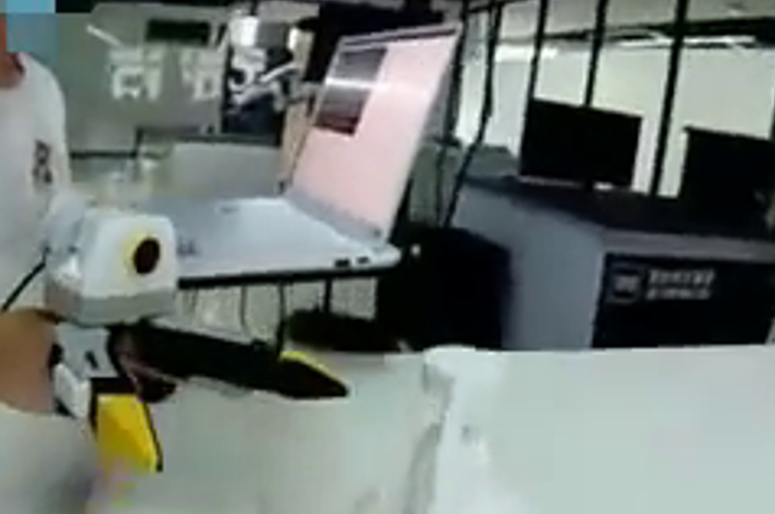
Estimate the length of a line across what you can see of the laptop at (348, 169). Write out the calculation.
Physical size ≈ 27.8 cm
Edges: (218, 285), (441, 89)
Size in pixels = √((441 − 218)² + (285 − 89)²) = 297 px
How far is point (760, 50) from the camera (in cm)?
331.2
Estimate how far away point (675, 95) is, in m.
3.895
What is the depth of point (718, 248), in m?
2.390
